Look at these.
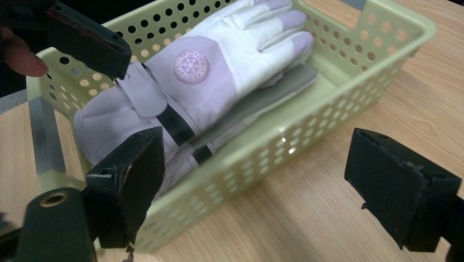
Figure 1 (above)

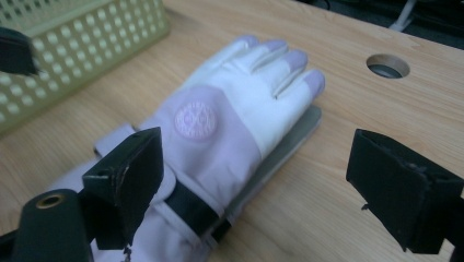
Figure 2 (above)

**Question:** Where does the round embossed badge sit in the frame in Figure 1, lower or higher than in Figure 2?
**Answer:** higher

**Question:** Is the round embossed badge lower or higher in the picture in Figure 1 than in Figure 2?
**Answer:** higher

